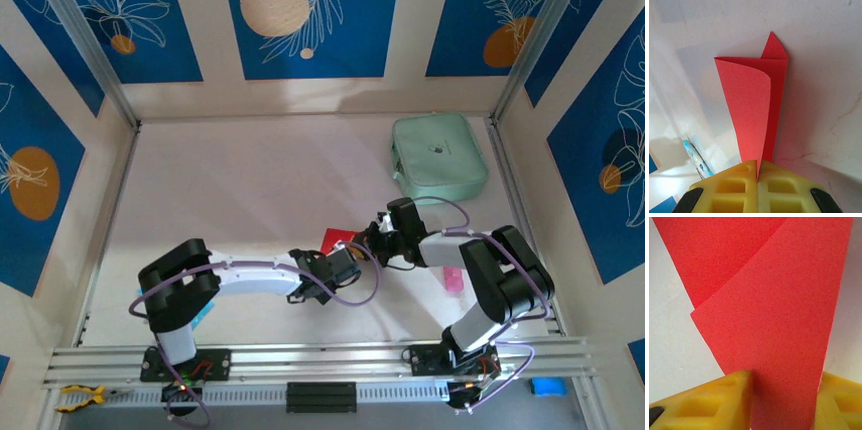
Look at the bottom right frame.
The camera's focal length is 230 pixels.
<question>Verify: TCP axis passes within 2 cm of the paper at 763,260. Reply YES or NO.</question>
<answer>NO</answer>
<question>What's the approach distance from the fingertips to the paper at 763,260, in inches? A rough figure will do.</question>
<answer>around 1 in</answer>
